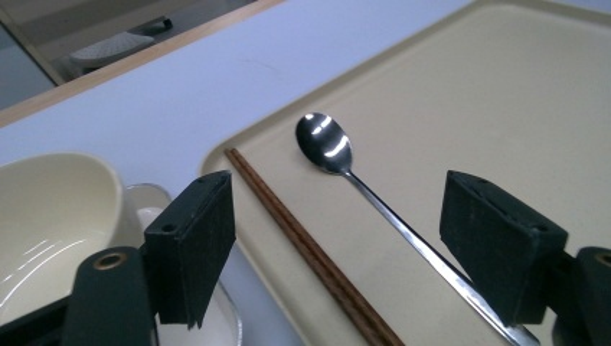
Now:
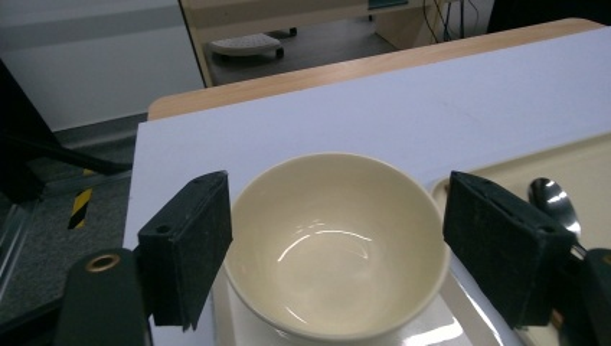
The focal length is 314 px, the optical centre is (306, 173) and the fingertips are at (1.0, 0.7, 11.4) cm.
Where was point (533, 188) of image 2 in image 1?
[300, 122]
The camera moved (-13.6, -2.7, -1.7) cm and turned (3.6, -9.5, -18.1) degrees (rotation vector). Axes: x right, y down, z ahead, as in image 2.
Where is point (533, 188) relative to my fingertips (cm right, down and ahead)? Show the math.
In image 1: (300, 122)
Lens distortion: small
With the camera's turn undone = (300, 122) rotated by (-3.6, 9.5, 18.1) degrees = (365, 150)
Shift in x = 365 - 533 = -168 px
Pixels from centre = 365 - 306 = 59 px
Depth = (focal length · move right - pixels from centre · move ahead) / shift = (314 · (-13.6) - 59 · (-1.7)) / (-168) = (-4270.4 - (-100.3)) / (-168) = -4170.1 / (-168) = 24.8 cm
Right of the camera ≈ 18.2 cm
Down from the camera ≈ 1.2 cm
Offset = (right, down, depth) - fingertips = (18.2, 1.2, 24.8) - (1.0, 0.7, 11.4) = (17.2, 0.5, 13.4) cm
Would closing now pinch that exact spot? no
